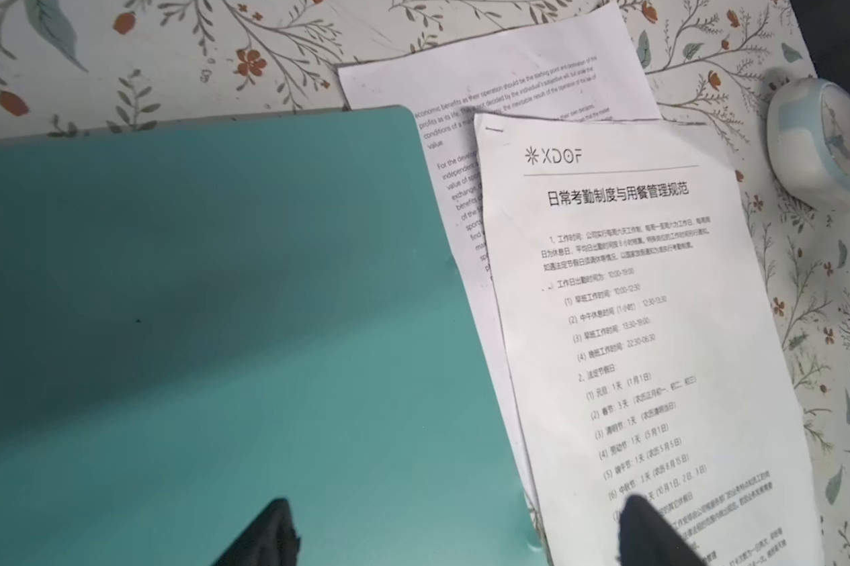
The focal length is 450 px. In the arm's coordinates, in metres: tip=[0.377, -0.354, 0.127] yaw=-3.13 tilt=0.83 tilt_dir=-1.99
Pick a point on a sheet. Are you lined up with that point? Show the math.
Sheet: at (658, 408)
Spot straight below the gripper: (342, 464)
Error right in the image ≈ 0.184 m
Error up in the image ≈ 0.019 m
Image right, in the arm's axes = (cos(yaw), sin(yaw)) = (cos(-3.13), sin(-3.13)) = (-1.000, -0.012)
Image up, in the arm's axes = (-sin(yaw), cos(yaw)) = (0.012, -1.000)
Move = error right · image right + error up · image up = 0.184 · (-1.000, -0.012) + 0.019 · (0.012, -1.000) = (-0.184, -0.021) m
Goal = tip + move = (0.377, -0.354) + (-0.184, -0.021) = (0.193, -0.375) m
Distance to move = √((-0.184)² + (-0.021)²) = 0.185 m
Lined up (within 0.02 m)? 0.185 ≥ 0.02, so no
